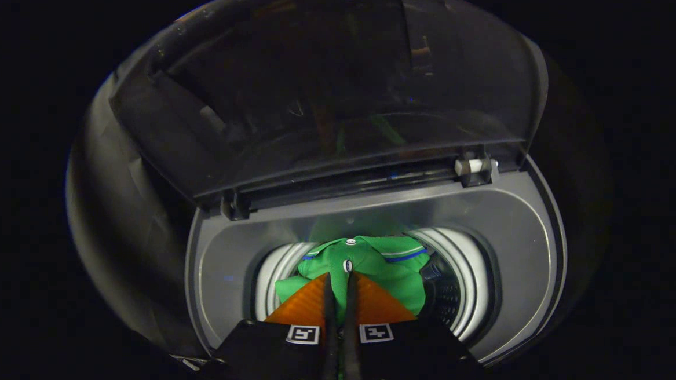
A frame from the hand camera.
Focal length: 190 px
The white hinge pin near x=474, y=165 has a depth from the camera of 13.1 cm.
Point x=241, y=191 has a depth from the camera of 19.2 cm.
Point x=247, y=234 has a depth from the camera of 20.1 cm.
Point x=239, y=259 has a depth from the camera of 20.3 cm.
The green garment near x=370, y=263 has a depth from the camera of 15.2 cm.
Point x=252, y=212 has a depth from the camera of 19.2 cm.
